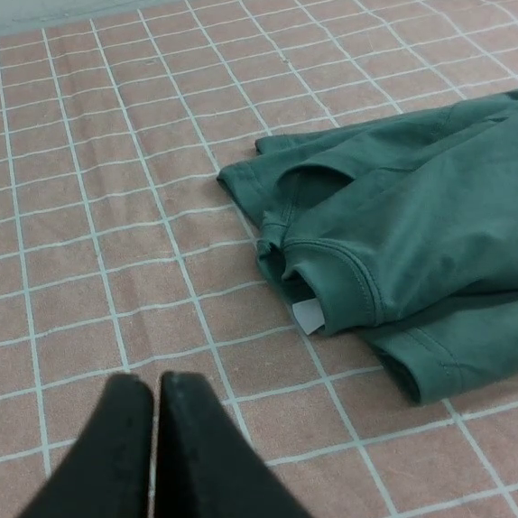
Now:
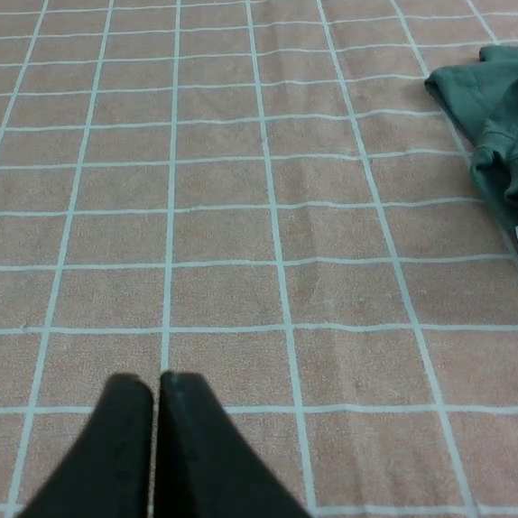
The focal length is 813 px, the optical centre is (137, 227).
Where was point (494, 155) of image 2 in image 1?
[270, 246]
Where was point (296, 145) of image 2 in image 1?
[124, 256]
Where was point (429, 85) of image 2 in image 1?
[220, 181]
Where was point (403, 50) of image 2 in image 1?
[197, 149]
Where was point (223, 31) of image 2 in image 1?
[49, 152]
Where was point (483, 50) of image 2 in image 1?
[258, 142]
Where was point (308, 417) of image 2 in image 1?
hidden
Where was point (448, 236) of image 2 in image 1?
[249, 317]
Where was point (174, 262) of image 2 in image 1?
[42, 384]
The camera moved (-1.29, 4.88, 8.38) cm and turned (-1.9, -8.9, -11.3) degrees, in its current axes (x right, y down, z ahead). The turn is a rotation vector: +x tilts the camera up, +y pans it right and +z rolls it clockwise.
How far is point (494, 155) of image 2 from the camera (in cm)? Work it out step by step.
In image 1: (270, 246)
Lens distortion: small
With the camera's turn undone = (270, 246) rotated by (1.9, 8.9, 11.3) degrees = (399, 259)
Disparity in y = 259 - 155 = 104 px
Pixels from centre = 259 - 227 = 32 px
Depth = (focal length * move down - pixels from centre * move ahead) / disparity = (813 * 4.88 - 32 * 8.38) / 104 = (3967.44 - 268.16) / 104 = 3699.28 / 104 = 35.6 cm
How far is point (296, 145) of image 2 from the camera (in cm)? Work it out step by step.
In image 1: (124, 256)
Lens distortion: small
With the camera's turn undone = (124, 256) rotated by (1.9, 8.9, 11.3) degrees = (247, 239)
Disparity in y = 239 - 145 = 94 px
Pixels from centre = 239 - 227 = 12 px
Depth = (focal length * move down - pixels from centre * move ahead) / disparity = (813 * 4.88 - 12 * 8.38) / 94 = (3967.44 - 100.56) / 94 = 3866.88 / 94 = 41.1 cm
